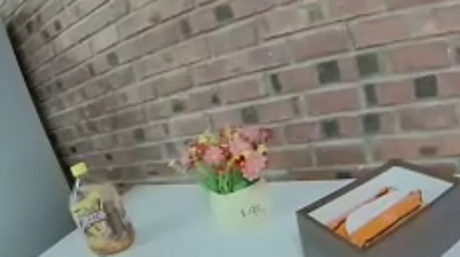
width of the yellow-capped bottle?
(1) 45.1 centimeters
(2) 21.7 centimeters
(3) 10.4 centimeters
3
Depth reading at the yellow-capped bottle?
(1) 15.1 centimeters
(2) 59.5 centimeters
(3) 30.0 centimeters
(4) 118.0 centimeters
2
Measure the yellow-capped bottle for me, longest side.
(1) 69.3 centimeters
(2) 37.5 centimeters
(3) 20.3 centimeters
3
